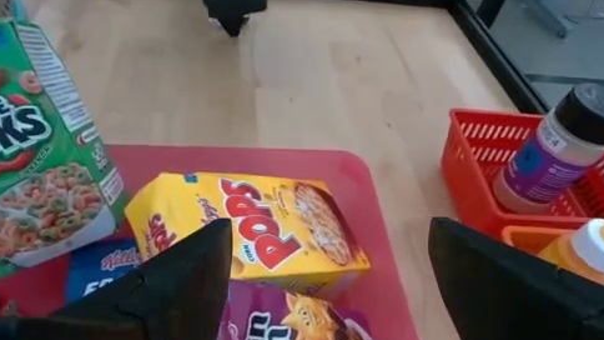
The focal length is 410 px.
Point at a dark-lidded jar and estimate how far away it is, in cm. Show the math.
Pixel: (580, 130)
Endpoints: (538, 126), (583, 171)
Size in the image = √((583 - 538)² + (171 - 126)²) = 64 px
Real size ≈ 4.6 cm
Depth = focal length · real size / size in the image = 410 · 4.6 / 64 = 29.5 cm
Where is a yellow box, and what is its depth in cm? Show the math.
Pixel: (297, 251)
Endpoints: (125, 211), (356, 244)
Size in the image = √((356 - 125)² + (244 - 211)²) = 233 px
Real size ≈ 13.8 cm
Depth = focal length · real size / size in the image = 410 · 13.8 / 233 = 24.3 cm
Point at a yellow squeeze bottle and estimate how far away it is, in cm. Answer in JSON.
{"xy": [594, 250], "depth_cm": 21.7}
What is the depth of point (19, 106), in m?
0.197
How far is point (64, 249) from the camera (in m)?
0.217
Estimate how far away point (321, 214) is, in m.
0.257
